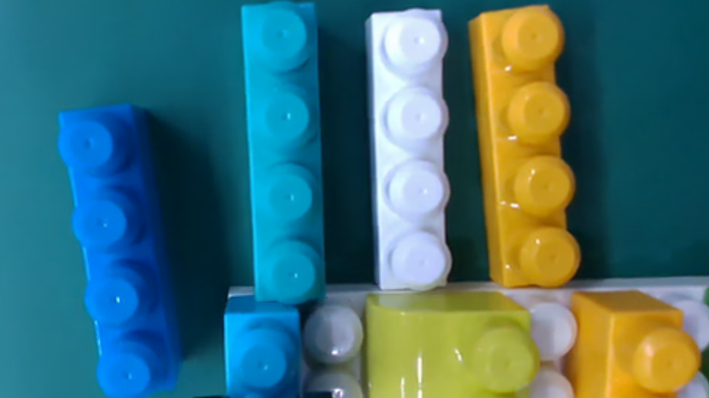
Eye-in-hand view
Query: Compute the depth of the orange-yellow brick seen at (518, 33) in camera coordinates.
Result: I'd estimate 29 cm.
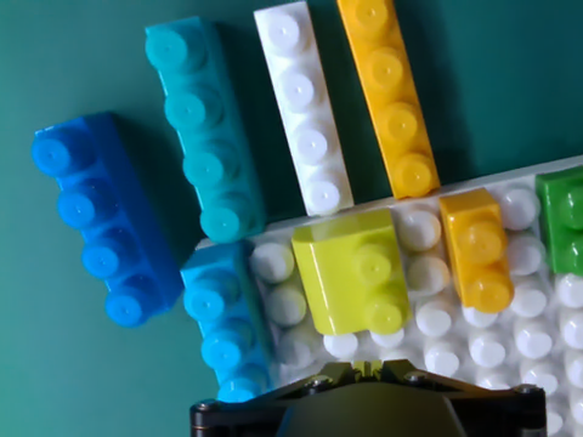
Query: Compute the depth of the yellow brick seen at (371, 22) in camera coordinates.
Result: I'd estimate 31 cm.
